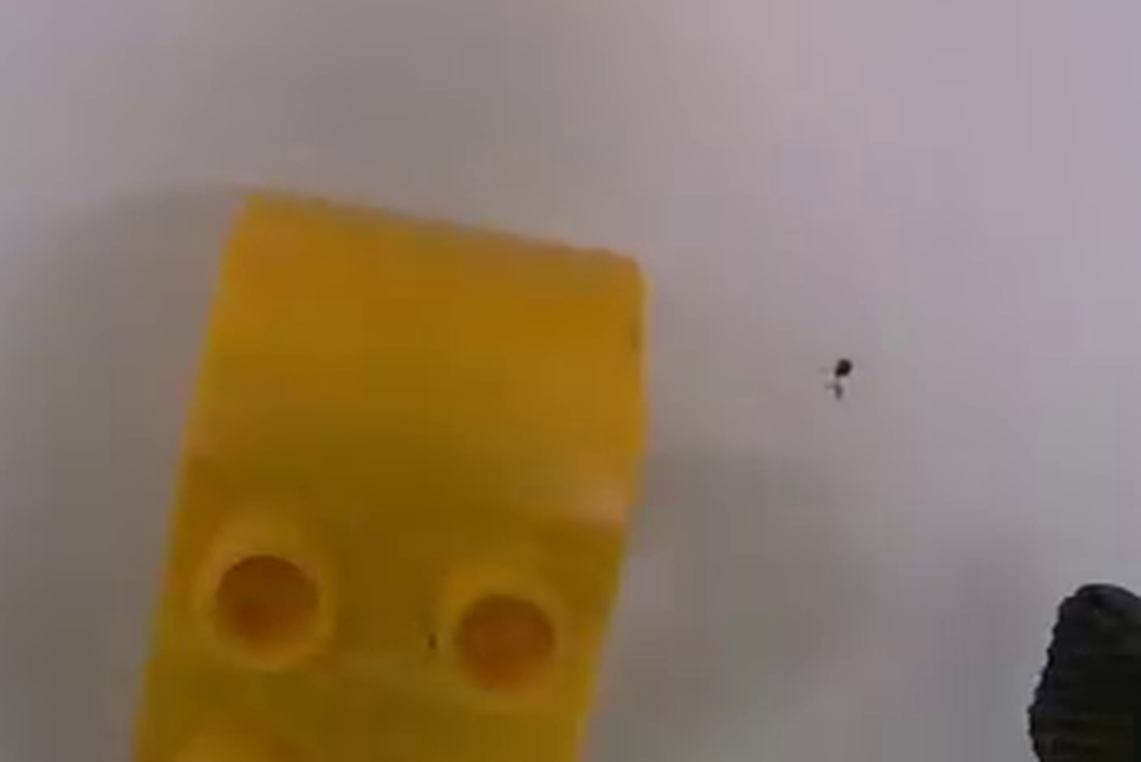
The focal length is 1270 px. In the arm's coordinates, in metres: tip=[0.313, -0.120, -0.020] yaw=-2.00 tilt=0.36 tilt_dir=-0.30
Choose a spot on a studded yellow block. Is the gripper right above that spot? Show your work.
Studded yellow block: pixel (400, 620)
Where the gripper would land: (449, 665)
Gap right in the image ≈ -0.003 m
Gap up in the image ≈ 0.007 m
Image right, in the arm's axes = (cos(yaw), sin(yaw)) = (cos(-2.00), sin(-2.00)) = (-0.416, -0.909)
Image up, in the arm's axes = (-sin(yaw), cos(yaw)) = (0.909, -0.416)
Move = gap right × image right + gap up × image up = -0.003 × (-0.416, -0.909) + 0.007 × (0.909, -0.416) = (0.008, 0.000) m
New position = tip + move = (0.313, -0.120) + (0.008, 0.000) = (0.321, -0.120) m
Distance to move = √(0.008² + 0.000²) = 0.008 m
Lined up (within 0.02 m)? 0.008 < 0.02, so yes
